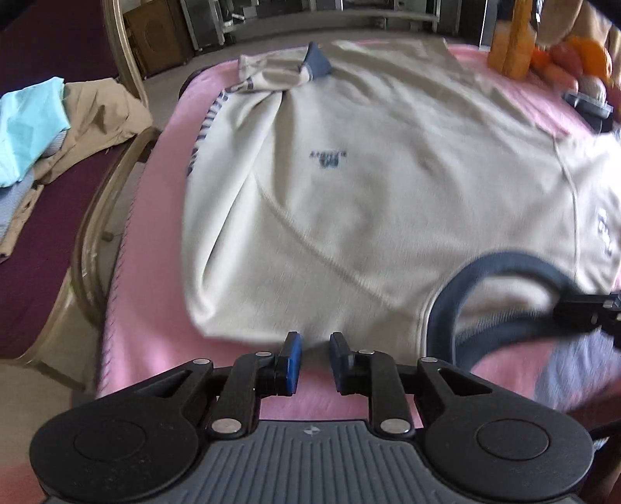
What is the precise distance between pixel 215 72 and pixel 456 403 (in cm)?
54.8

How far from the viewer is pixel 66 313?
0.189 meters

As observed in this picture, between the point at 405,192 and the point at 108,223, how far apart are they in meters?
0.290

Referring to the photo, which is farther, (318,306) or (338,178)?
(338,178)

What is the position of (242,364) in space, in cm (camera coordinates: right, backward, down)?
(-2.4, -9.3, 3.1)

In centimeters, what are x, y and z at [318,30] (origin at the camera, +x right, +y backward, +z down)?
(4.1, -162.5, -186.0)

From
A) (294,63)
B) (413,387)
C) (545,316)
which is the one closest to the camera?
(413,387)

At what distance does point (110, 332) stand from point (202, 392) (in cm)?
15.5

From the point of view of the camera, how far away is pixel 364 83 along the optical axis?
1.023 feet

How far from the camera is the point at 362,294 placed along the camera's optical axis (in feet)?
0.569

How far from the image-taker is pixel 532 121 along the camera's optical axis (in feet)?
0.867

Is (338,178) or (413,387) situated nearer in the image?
(413,387)

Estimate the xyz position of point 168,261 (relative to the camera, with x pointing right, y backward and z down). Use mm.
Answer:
(-111, -201, -9)

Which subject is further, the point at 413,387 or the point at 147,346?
the point at 147,346

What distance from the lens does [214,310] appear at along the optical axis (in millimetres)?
170

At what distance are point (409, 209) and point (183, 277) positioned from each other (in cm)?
16.6

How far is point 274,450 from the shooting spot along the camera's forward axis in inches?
2.06

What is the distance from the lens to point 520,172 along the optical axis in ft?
0.716

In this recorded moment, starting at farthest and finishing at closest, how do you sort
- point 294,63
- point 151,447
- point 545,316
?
point 294,63 > point 545,316 > point 151,447

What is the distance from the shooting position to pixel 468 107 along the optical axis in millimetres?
278

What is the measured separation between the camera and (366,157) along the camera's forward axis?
0.234m

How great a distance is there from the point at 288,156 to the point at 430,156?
0.129 meters

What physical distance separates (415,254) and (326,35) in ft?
7.030
